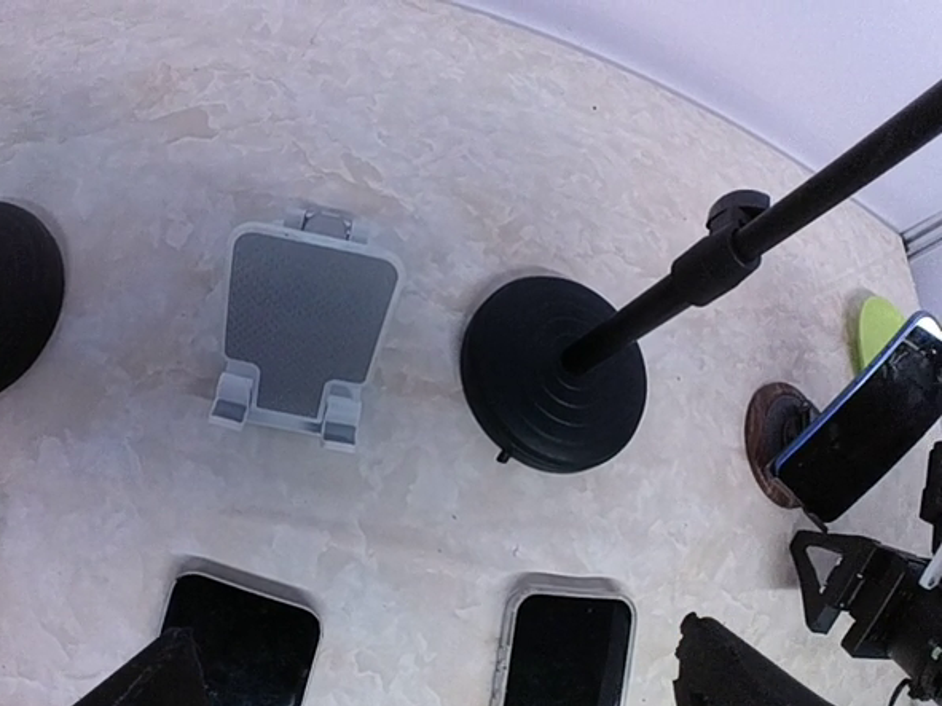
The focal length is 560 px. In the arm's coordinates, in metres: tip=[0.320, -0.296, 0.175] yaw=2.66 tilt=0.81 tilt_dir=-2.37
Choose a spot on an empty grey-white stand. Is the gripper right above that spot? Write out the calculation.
Empty grey-white stand: at (306, 327)
Where the gripper would land: (328, 599)
Gap right in the picture ~ -0.019 m
Gap up in the picture ~ 0.105 m
Picture right, in the arm's axes = (cos(yaw), sin(yaw)) = (cos(2.66), sin(2.66)) = (-0.886, 0.463)
Picture up, in the arm's axes = (-sin(yaw), cos(yaw)) = (-0.463, -0.886)
Move = gap right * picture right + gap up * picture up = -0.019 * (-0.886, 0.463) + 0.105 * (-0.463, -0.886) = (-0.032, -0.102) m
Target = tip + move = (0.320, -0.296) + (-0.032, -0.102) = (0.288, -0.398) m
Length of the move = sqrt((-0.032)**2 + (-0.102)**2) = 0.107 m
Lined up (within 0.02 m)? 0.107 >= 0.02, so no
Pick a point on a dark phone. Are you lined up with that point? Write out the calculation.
Dark phone: at (863, 435)
Where the gripper would land: (328, 599)
Gap right in the picture ~ 0.296 m
Gap up in the picture ~ 0.066 m
Picture right, in the arm's axes = (cos(yaw), sin(yaw)) = (cos(2.66), sin(2.66)) = (-0.886, 0.463)
Picture up, in the arm's axes = (-sin(yaw), cos(yaw)) = (-0.463, -0.886)
Move = gap right * picture right + gap up * picture up = 0.296 * (-0.886, 0.463) + 0.066 * (-0.463, -0.886) = (-0.293, 0.079) m
Target = tip + move = (0.320, -0.296) + (-0.293, 0.079) = (0.027, -0.217) m
Length of the move = sqrt((-0.293)**2 + 0.079**2) = 0.303 m
Lined up (within 0.02 m)? 0.303 >= 0.02, so no
